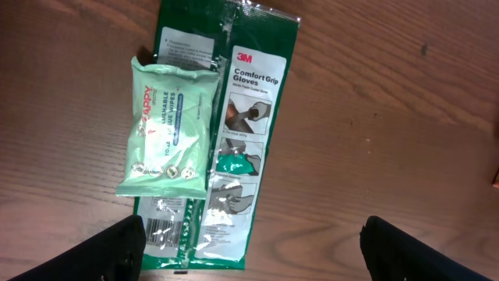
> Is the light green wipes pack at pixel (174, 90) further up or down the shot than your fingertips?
In the shot, the light green wipes pack at pixel (174, 90) appears further up.
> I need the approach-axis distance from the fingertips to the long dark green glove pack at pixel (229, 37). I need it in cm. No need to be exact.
The approach-axis offset between the TCP and the long dark green glove pack at pixel (229, 37) is 20 cm.
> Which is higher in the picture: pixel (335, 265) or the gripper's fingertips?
The gripper's fingertips are higher in the picture.
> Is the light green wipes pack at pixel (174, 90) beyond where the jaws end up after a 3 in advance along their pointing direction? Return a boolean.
true
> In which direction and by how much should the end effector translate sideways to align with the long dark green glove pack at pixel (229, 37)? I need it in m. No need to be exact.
The sideways correction needed to align the end effector with the long dark green glove pack at pixel (229, 37) is 0.02 m to the left.
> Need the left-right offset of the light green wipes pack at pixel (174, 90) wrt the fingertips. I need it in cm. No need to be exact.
The arm's lateral step to align the jaws with the light green wipes pack at pixel (174, 90) is 7 cm to the left.
